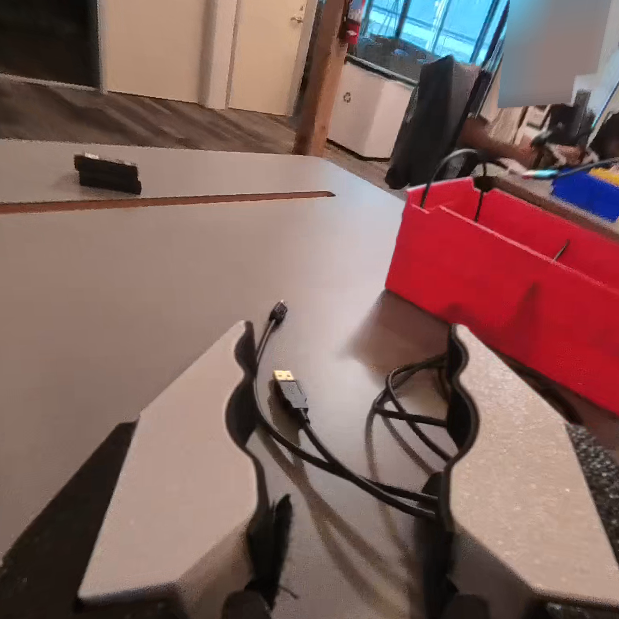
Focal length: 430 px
If you stretched a string from the spot at (465, 477) straight to the spot at (228, 257), how long would it be? No need to be exact.
39 cm

Please compare the spot at (21, 378) and the spot at (228, 257) and say which is nearer to the camera.
The spot at (21, 378)

Pick the nearer of the spot at (465, 477) and the spot at (154, 180).
The spot at (465, 477)

The spot at (51, 226) or the spot at (325, 104), which one's closer?
The spot at (51, 226)

depth from camera for the spot at (168, 139)
No need to be exact.
331 cm

